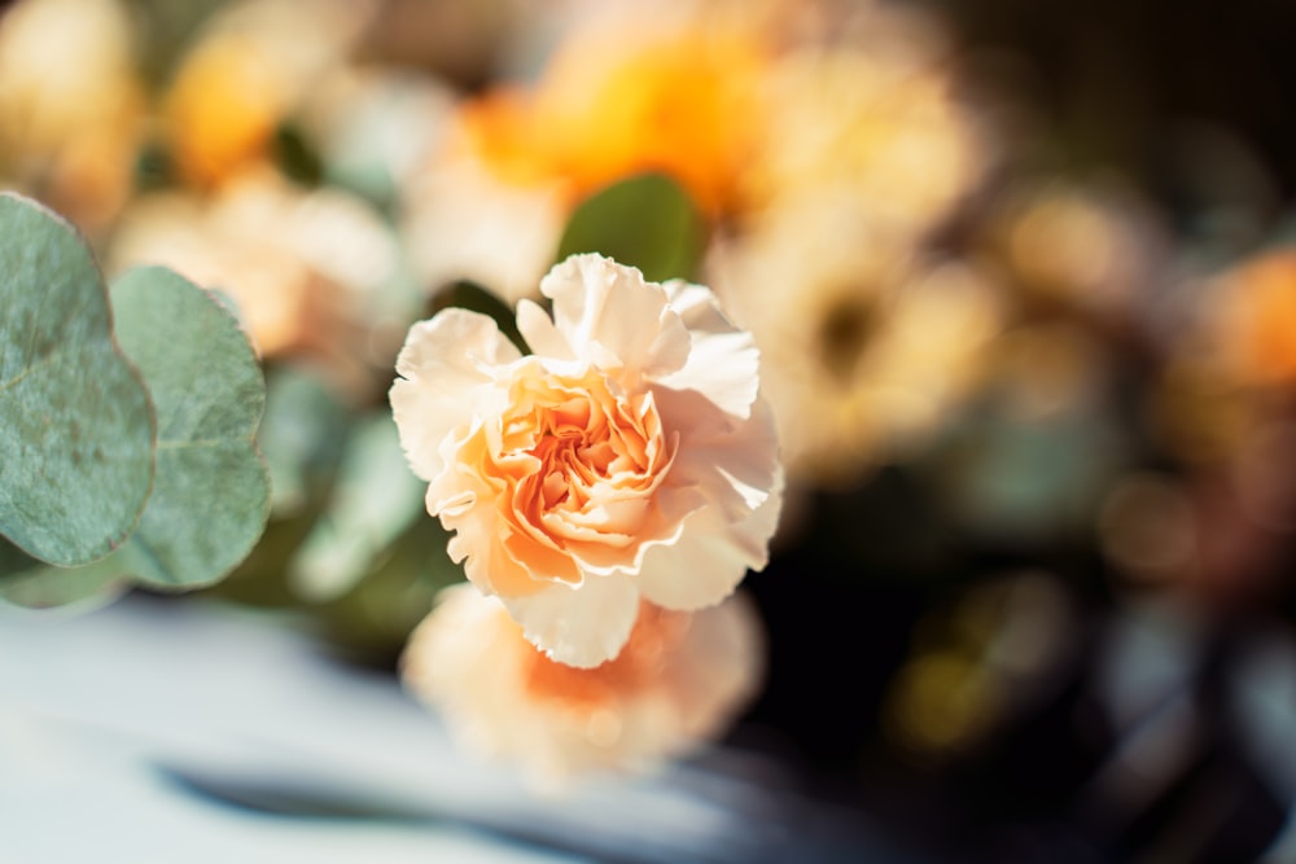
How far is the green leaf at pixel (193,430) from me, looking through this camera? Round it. 0.25 m
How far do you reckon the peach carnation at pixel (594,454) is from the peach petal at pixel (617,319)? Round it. 0.02 m
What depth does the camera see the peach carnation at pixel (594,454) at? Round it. 0.24 m
